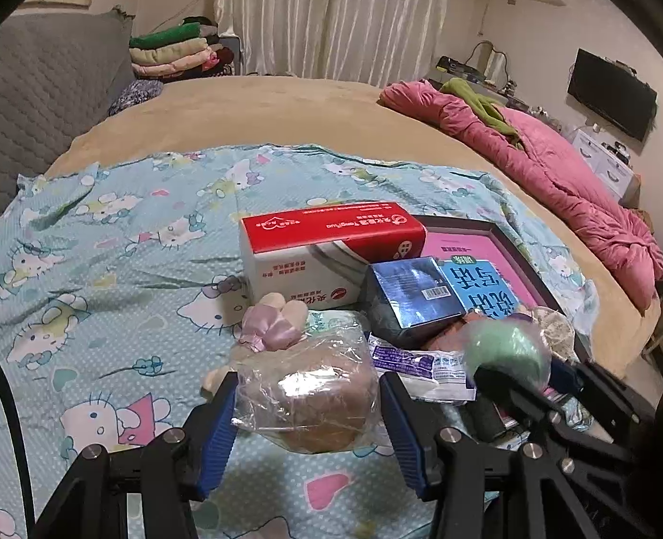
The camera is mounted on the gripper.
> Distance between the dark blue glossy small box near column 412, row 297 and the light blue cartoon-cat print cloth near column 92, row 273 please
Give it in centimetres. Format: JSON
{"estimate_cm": 35.7}
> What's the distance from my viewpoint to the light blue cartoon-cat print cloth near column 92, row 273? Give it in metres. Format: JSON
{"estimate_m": 0.266}
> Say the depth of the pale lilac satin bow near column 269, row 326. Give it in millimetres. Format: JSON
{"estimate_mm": 217}
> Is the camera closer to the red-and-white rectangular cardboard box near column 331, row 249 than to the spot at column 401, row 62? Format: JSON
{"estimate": true}
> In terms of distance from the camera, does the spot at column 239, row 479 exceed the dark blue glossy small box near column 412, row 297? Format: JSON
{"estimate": false}
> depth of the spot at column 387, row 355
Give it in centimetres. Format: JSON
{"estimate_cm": 23.4}
